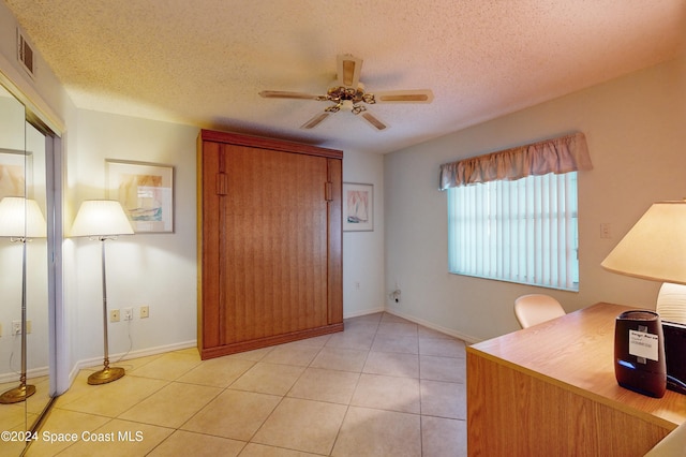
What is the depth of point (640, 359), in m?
0.939
